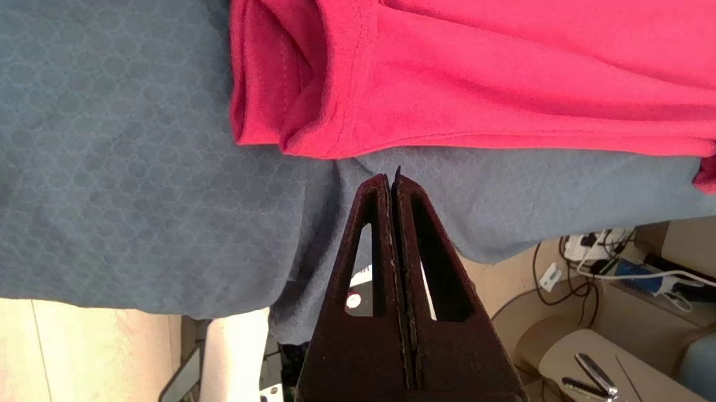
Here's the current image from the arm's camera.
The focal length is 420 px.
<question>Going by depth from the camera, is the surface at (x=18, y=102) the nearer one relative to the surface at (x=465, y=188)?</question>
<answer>yes</answer>
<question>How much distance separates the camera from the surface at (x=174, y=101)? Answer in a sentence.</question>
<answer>The distance between the camera and the surface at (x=174, y=101) comes out to 15.2 centimeters.</answer>
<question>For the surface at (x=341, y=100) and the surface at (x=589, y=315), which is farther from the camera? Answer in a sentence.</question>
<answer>For the surface at (x=341, y=100) versus the surface at (x=589, y=315), the deeper object is the surface at (x=589, y=315).</answer>
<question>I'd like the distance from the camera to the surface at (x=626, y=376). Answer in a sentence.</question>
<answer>The surface at (x=626, y=376) sits 110.1 centimeters from the camera.</answer>
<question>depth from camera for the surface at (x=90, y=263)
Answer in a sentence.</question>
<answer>The estimated depth of the surface at (x=90, y=263) from the camera is 17.5 centimeters.</answer>
